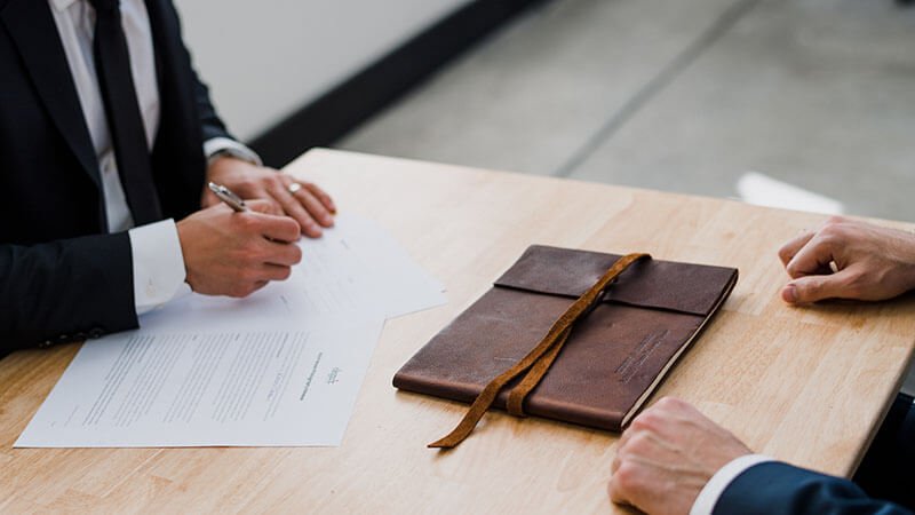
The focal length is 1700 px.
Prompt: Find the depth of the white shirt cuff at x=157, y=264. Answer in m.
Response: Approx. 1.58 m.

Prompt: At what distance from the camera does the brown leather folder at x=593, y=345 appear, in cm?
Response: Approx. 141 cm.

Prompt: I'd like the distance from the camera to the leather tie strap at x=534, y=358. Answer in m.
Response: Approx. 1.39 m.

